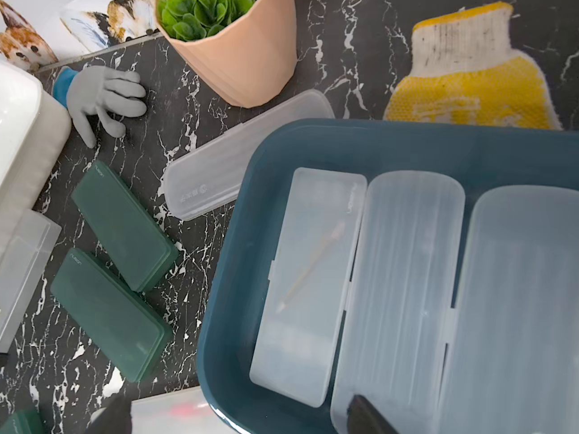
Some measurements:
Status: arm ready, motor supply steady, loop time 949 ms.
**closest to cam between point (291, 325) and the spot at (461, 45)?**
point (291, 325)

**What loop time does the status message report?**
949 ms

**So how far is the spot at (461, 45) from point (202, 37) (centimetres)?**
24.7

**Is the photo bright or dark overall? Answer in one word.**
Bright

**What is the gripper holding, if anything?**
The gripper does not appear to be holding anything.

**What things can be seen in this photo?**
There is a blue bin, frosted and green cases, a potted plant, a small grey glove, and a yellow and white knitted item on a dark marbled surface.

